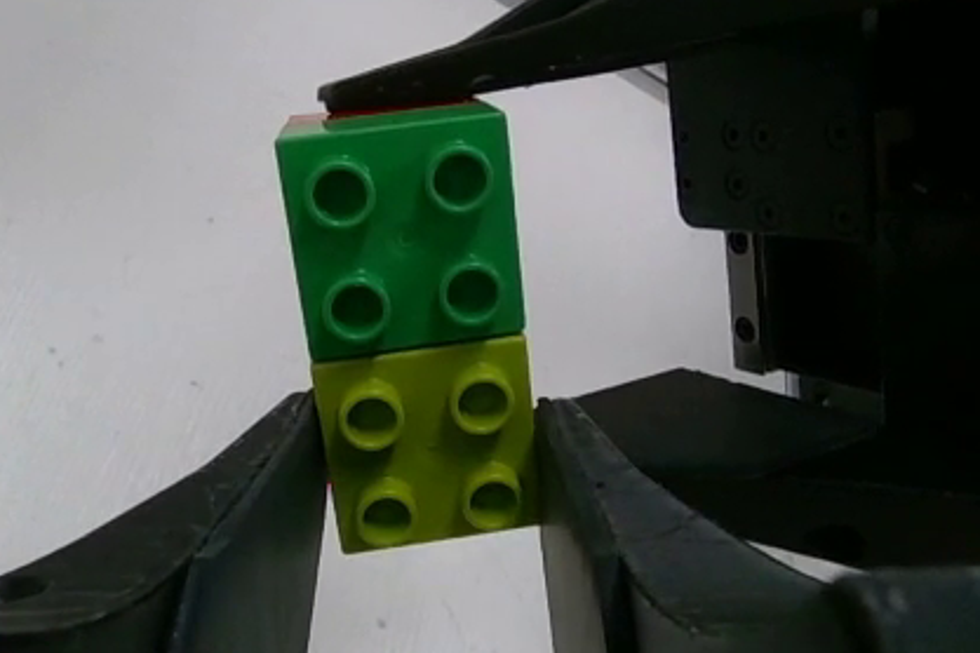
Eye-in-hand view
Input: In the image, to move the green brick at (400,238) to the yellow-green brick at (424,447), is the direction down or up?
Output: down
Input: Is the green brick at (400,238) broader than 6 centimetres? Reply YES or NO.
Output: NO
